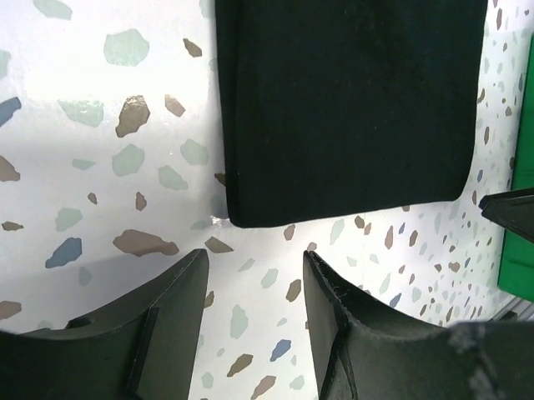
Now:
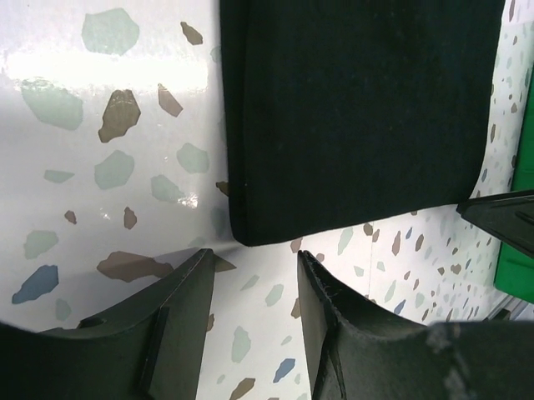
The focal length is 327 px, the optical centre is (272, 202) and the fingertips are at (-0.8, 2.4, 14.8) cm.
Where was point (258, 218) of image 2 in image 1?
[250, 206]
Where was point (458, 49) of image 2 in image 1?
[441, 56]
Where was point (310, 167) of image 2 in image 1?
[298, 161]
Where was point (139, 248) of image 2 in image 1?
[148, 228]
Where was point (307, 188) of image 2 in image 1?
[296, 180]
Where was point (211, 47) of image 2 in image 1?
[209, 59]
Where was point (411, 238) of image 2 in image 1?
[405, 233]
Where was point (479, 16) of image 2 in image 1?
[461, 26]
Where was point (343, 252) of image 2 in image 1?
[335, 243]
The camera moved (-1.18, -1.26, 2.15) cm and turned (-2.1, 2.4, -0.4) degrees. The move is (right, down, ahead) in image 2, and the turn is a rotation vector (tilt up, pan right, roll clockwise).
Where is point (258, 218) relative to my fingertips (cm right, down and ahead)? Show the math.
Match in image 1: (250, 206)
Lens distortion: small
Corrected for the turn = (250, 206) rotated by (2.1, -2.4, 0.4) degrees = (236, 194)
Shift in y = 194 - 218 = -24 px
Pixels from centre = 194 - 202 = -8 px
Depth = (focal length · move down - pixels from centre · move ahead) / shift = (327 · (-1.26) - (-8) · 2.15) / (-24) = (-412.02 - (-17.2)) / (-24) = -394.82 / (-24) = 16.5 cm
Right of the camera = (x - centre x) · depth / focal length = (258 - 272) · 16.5 / 327 = -0.7 cm
Down from the camera = (y - centre y) · depth / focal length = (218 - 202) · 16.5 / 327 = 0.8 cm
Offset = (right, down, depth) - fingertips = (-0.7, 0.8, 16.5) - (-0.8, 2.4, 14.8) = (0.1, -1.6, 1.7) cm
Would the fingertips close on that exact spot? no
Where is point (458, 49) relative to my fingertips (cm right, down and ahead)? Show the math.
Match in image 1: (441, 56)
Lens distortion: small
Corrected for the turn = (441, 56) rotated by (2.1, -2.4, 0.4) degrees = (428, 46)
Shift in x = 428 - 458 = -30 px
Pixels from centre = 428 - 272 = 156 px
Depth = (focal length · move right - pixels from centre · move ahead) / shift = (327 · (-1.18) - 156 · 2.15) / (-30) = (-385.86 - 335.4) / (-30) = -721.26 / (-30) = 24.0 cm
Right of the camera ≈ 13.9 cm
Down from the camera ≈ -11.4 cm
Offset = (right, down, depth) - fingertips = (13.9, -11.4, 24.0) - (-0.8, 2.4, 14.8) = (14.7, -13.8, 9.2) cm
Would the fingertips close on that exact spot? no
